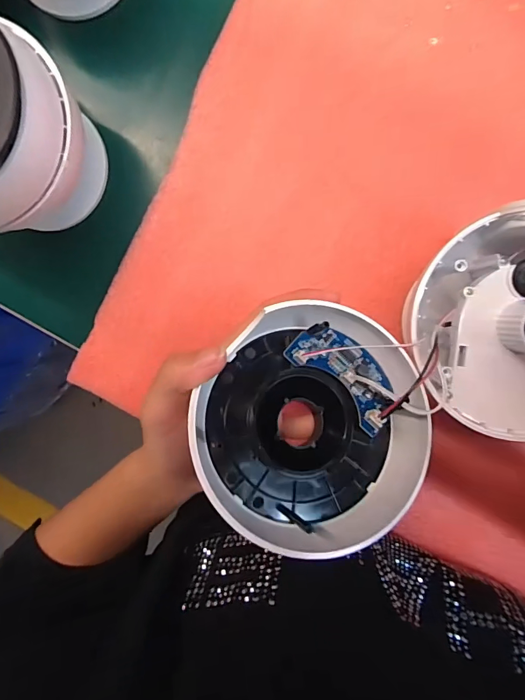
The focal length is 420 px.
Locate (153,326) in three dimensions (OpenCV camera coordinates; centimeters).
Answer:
(-8.1, -1.8, 31.0)

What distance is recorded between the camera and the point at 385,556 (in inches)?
10.41

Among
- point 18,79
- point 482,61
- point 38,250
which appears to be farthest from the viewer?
point 38,250

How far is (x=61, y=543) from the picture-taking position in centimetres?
28.0

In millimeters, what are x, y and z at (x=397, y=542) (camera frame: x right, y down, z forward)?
(90, 128, 279)

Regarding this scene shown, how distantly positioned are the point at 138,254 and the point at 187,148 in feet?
0.27

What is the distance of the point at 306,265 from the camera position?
30.1 centimetres

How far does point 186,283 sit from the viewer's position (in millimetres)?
307

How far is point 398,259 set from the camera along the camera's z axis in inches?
11.10

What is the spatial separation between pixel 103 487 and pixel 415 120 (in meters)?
0.31

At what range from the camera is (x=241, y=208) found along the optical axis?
0.30 metres

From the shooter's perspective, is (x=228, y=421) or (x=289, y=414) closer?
(x=228, y=421)

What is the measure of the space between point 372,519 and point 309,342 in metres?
0.09

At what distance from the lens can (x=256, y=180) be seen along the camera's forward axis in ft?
0.97

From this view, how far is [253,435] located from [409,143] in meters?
0.22

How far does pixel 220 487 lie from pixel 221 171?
0.699 ft

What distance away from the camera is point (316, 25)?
279mm

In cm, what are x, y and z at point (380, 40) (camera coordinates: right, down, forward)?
(7.8, -20.5, 27.7)

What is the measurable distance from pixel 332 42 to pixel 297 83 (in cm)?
3.4

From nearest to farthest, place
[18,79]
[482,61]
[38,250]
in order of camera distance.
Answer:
[18,79] → [482,61] → [38,250]

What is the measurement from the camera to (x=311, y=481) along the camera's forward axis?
0.722 feet

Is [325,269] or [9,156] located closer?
[9,156]

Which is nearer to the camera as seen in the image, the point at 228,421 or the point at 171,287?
the point at 228,421
